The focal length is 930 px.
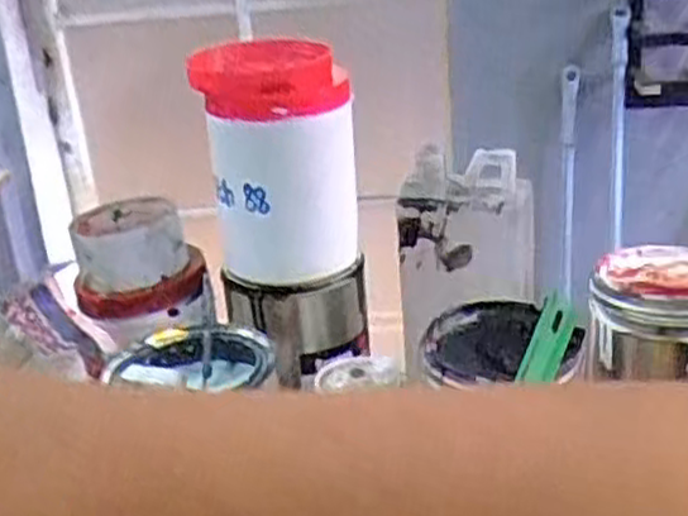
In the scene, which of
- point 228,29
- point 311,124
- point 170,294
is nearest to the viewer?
point 311,124

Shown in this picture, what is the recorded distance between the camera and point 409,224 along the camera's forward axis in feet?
2.26

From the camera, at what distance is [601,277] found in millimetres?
693

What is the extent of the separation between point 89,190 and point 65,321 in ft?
5.31

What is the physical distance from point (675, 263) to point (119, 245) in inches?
15.84

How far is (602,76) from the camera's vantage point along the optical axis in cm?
186.4

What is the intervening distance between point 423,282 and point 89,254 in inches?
9.70

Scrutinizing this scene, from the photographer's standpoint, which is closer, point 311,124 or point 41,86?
point 311,124

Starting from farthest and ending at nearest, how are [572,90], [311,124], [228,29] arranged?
[228,29], [572,90], [311,124]

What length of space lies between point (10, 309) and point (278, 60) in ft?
0.81

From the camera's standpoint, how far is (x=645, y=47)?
1684mm

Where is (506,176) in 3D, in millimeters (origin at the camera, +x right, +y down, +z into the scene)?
(120, -60, 686)

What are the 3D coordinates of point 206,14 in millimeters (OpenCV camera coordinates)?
(-311, -552, 2118)

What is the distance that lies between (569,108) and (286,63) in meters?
1.46

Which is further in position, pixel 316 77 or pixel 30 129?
pixel 30 129

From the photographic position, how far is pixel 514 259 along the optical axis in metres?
0.69

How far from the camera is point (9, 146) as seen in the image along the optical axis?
1.98m

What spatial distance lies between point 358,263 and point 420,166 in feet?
0.29

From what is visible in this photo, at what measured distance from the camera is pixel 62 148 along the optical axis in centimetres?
211.8

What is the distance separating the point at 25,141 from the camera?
202.1 cm

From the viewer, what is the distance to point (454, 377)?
0.58m

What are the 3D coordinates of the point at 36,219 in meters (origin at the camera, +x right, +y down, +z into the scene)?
(-0.682, -0.085, 2.072)

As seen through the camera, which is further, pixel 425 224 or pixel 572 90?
pixel 572 90
